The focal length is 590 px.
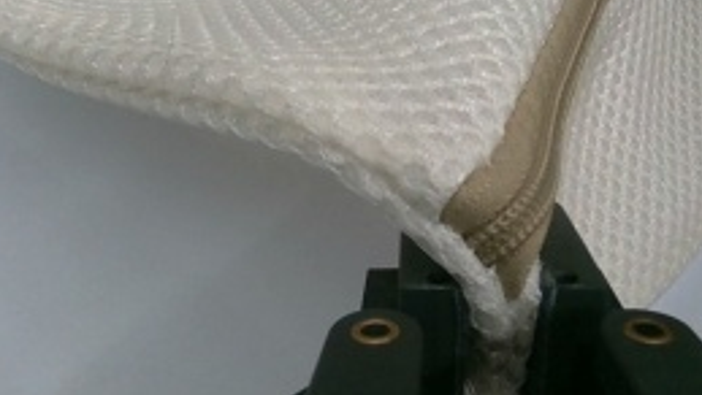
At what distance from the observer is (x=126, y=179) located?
0.457 ft

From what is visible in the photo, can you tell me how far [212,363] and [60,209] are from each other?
48 mm

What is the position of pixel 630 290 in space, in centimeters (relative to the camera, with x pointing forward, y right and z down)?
(11.9, 6.0, 2.0)

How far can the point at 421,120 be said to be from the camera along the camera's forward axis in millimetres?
81

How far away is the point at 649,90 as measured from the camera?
13.8cm

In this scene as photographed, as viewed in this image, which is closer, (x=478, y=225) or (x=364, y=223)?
(x=478, y=225)

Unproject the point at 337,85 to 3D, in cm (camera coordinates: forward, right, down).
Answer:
(8.5, -0.2, -1.6)

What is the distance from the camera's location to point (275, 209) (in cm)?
13.7

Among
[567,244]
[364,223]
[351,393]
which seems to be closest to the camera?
[351,393]

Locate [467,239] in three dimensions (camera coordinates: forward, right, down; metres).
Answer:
(0.078, 0.016, 0.006)

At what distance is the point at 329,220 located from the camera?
0.421ft

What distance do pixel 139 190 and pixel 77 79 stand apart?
1.64 inches

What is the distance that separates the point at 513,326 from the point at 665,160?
0.270 ft

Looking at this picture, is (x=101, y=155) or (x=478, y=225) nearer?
(x=478, y=225)

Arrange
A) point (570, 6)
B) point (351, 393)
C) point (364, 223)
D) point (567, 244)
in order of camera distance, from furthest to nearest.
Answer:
point (364, 223) > point (570, 6) > point (567, 244) > point (351, 393)

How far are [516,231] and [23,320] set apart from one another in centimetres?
9.9

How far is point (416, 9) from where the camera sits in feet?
0.317

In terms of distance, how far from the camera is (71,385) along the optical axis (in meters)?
0.118

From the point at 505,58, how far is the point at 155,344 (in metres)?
0.088

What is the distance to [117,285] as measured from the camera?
0.420ft

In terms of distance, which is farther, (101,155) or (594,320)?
(101,155)

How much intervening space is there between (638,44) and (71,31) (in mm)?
122

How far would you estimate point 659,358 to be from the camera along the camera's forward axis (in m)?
0.059
